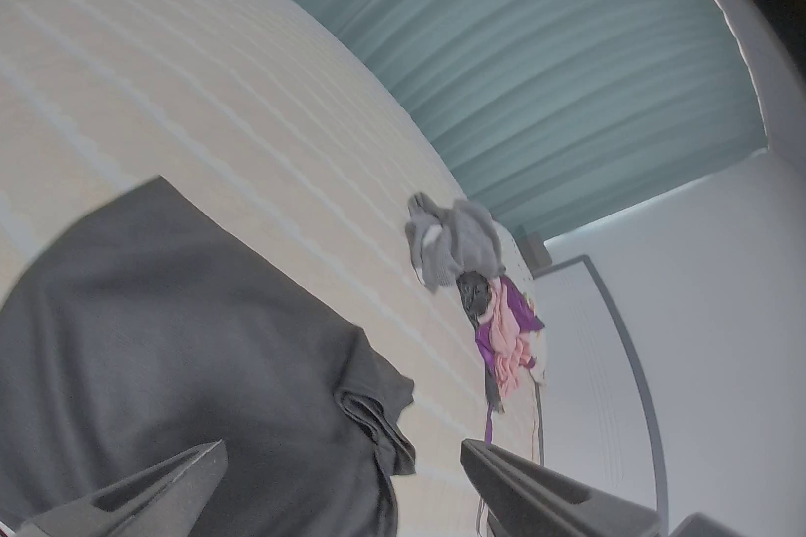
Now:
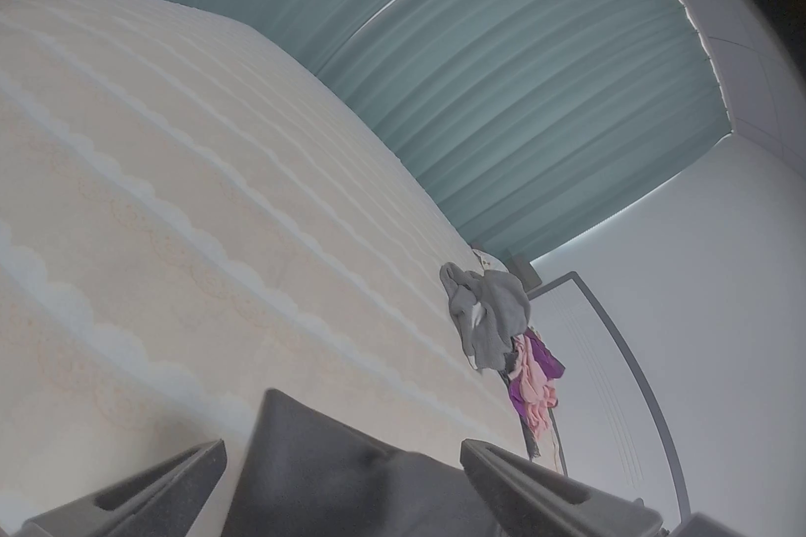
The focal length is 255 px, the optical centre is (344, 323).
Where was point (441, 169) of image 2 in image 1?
[457, 136]
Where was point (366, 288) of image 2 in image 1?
[289, 166]
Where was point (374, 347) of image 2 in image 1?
[274, 199]
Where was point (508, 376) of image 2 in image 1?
[477, 319]
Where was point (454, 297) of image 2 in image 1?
[414, 217]
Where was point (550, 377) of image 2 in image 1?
[524, 330]
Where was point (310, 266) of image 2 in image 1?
[233, 137]
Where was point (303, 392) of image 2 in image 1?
[186, 194]
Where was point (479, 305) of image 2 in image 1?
[438, 226]
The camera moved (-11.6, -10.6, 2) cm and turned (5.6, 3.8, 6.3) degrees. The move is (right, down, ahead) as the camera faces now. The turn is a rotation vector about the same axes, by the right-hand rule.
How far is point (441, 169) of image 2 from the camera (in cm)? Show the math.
Same point in image 1: (457, 136)
Lens distortion: too large to triangulate
Depth ≈ 123.2 cm
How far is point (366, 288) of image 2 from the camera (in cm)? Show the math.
Same point in image 1: (289, 166)
Lens distortion: too large to triangulate
Depth ≈ 23.9 cm
